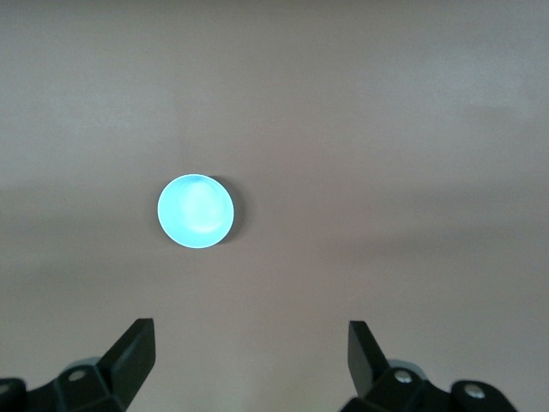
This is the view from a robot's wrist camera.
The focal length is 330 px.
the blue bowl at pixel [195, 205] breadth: 12.1 centimetres
